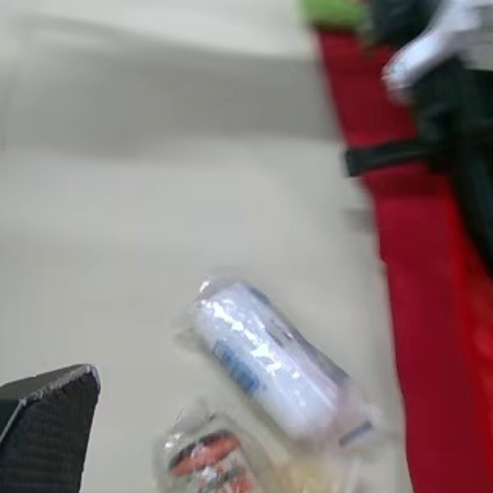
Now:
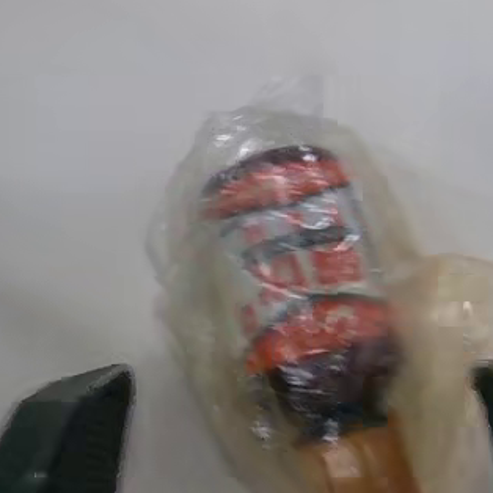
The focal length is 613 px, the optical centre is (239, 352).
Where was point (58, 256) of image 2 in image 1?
out of view
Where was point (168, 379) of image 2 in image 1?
out of view
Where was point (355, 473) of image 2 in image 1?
out of view
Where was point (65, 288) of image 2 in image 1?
out of view
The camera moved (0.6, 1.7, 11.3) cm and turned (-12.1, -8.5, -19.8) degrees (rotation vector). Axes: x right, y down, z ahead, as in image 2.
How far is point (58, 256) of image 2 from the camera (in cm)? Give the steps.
Same point in image 1: out of view, so can't triangulate
Estimated depth ≈ 11.7 cm
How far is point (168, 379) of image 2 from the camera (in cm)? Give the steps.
Same point in image 1: out of view, so can't triangulate
Estimated depth ≈ 11.4 cm
